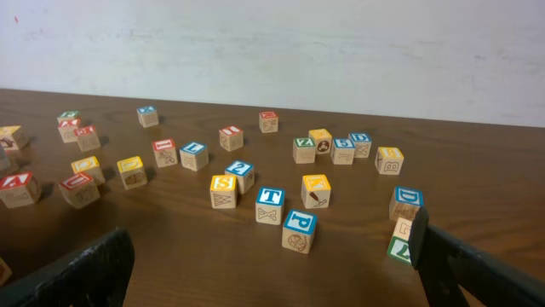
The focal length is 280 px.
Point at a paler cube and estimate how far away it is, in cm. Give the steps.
Position in the image: (224, 182)
Opposite edges: (223, 175), (223, 208)
Size in the image = 208 - 175 = 33 px
True size ≈ 4.2 cm
Depth = focal length * true size / size in the image = 280 * 4.2 / 33 = 35.6 cm
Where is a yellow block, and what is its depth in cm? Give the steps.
Position in the image: (317, 183)
Opposite edges: (305, 183), (328, 181)
Size in the image = sqrt((328 - 305)^2 + (183 - 181)^2) = 23 px
True size ≈ 2.9 cm
Depth = focal length * true size / size in the image = 280 * 2.9 / 23 = 35.3 cm
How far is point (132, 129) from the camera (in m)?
0.525
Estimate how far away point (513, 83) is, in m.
0.535
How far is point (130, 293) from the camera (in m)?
0.252
